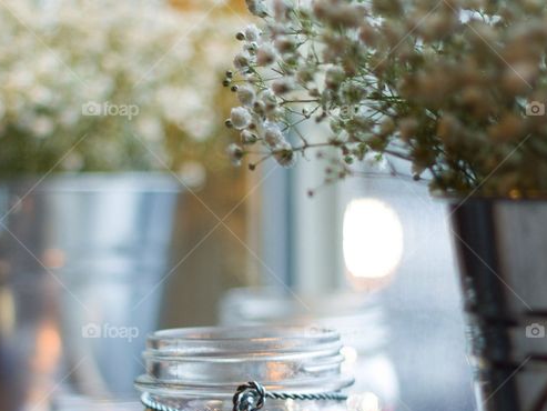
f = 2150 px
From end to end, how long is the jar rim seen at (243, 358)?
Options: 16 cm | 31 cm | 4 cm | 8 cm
8 cm
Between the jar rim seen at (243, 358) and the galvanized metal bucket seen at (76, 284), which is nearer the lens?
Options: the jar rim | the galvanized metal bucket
the jar rim
